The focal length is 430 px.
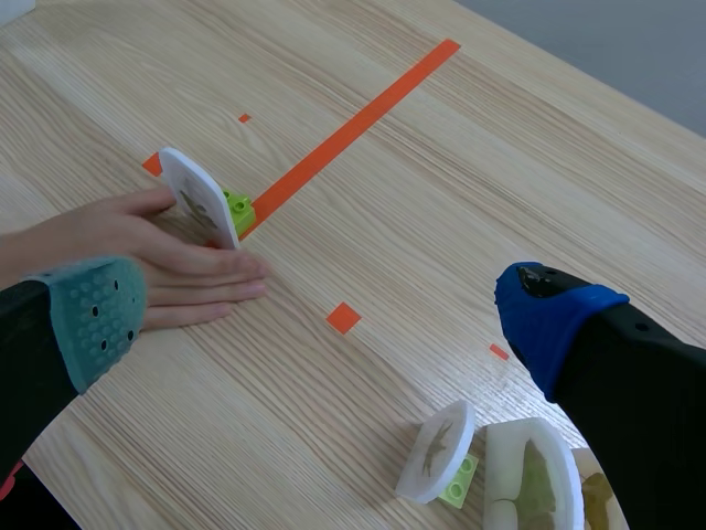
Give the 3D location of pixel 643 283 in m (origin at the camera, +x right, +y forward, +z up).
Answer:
(0.243, 0.366, -0.017)

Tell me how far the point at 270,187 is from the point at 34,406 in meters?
0.312

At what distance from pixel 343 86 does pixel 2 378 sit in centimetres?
41.6

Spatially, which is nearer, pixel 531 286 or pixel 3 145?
pixel 531 286

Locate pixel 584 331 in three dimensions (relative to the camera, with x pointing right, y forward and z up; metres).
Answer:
(0.045, 0.086, -0.014)

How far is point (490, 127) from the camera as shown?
1.407 ft

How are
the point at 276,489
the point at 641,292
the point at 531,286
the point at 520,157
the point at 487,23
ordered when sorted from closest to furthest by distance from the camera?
the point at 531,286 < the point at 276,489 < the point at 641,292 < the point at 520,157 < the point at 487,23

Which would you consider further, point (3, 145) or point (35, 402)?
point (3, 145)

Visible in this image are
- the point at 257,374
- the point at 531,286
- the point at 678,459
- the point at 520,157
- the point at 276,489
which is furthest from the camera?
the point at 520,157

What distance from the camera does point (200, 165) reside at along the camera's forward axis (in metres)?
0.382

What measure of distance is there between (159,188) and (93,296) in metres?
0.260

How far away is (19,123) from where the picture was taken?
0.388 metres

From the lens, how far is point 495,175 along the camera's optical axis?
403 millimetres

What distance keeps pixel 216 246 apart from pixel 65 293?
0.271 meters

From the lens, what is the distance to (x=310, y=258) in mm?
352

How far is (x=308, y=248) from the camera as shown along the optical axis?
35.5cm

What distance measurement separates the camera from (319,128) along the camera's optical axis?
1.349ft

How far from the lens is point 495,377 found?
32.2 cm

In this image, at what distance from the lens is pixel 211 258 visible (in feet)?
0.976

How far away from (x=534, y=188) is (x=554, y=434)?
24.3 cm

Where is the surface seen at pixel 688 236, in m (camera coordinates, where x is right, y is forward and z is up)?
(0.301, 0.390, 0.024)

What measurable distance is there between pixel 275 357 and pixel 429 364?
0.374 feet

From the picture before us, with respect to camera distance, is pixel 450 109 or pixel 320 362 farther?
pixel 450 109
